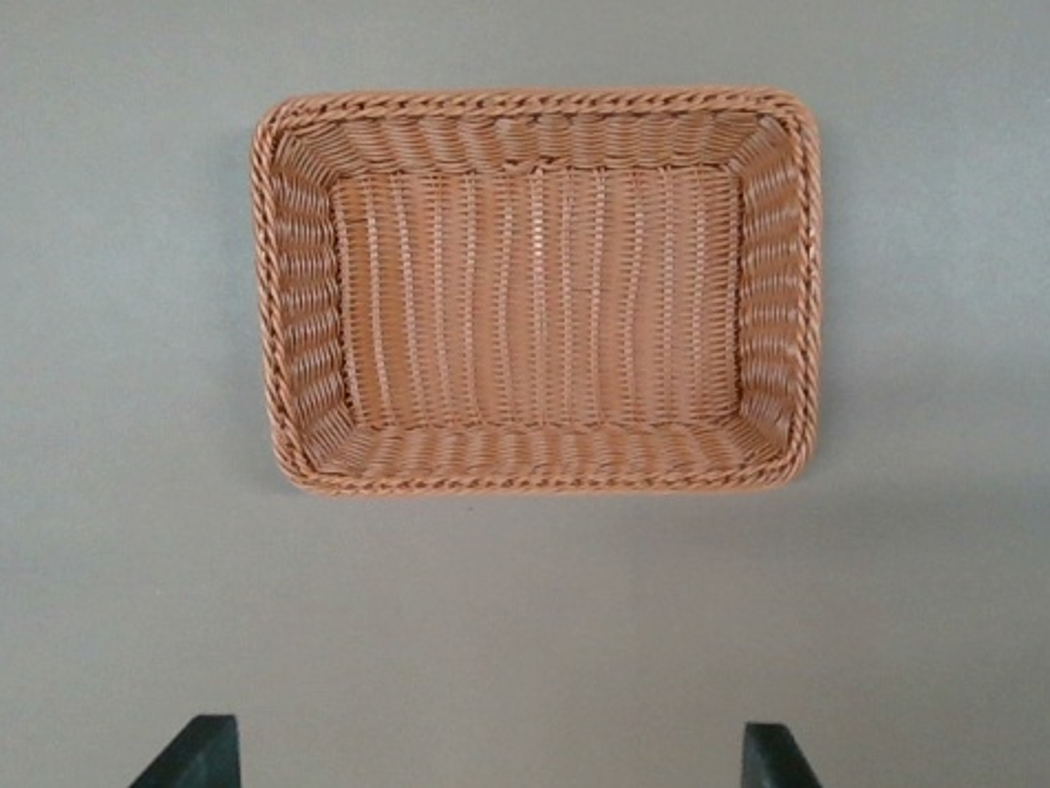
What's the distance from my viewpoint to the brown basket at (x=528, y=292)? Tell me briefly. The distance between the lens and the brown basket at (x=528, y=292) is 58.6 centimeters.
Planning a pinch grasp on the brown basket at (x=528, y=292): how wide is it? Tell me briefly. The real-world width of the brown basket at (x=528, y=292) is close to 24.4 centimeters.
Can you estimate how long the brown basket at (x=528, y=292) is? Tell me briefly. The maximum extent of the brown basket at (x=528, y=292) is roughly 34.4 centimeters.
